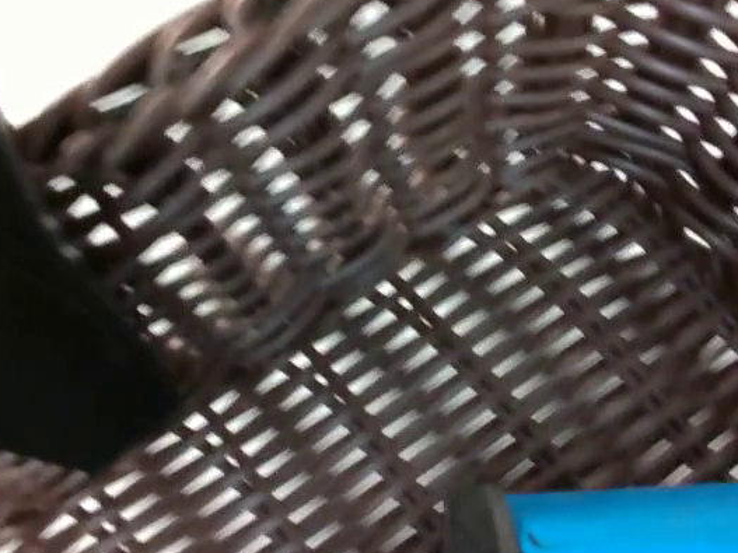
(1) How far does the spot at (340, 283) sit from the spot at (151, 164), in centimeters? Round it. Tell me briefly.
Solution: From the spot at (151, 164) to the spot at (340, 283) it is 5 centimeters.
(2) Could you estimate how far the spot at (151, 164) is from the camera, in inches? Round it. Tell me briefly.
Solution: The spot at (151, 164) lies at roughly 5 inches from the camera.
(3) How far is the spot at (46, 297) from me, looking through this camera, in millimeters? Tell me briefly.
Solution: The distance between the lens and the spot at (46, 297) is 108 millimeters.
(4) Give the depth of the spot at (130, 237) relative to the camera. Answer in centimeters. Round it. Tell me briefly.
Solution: The spot at (130, 237) is at a depth of 14 centimeters.
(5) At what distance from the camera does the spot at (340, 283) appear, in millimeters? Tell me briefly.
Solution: The distance from the camera to the spot at (340, 283) is 178 millimeters.
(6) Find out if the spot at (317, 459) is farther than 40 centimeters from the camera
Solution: No.
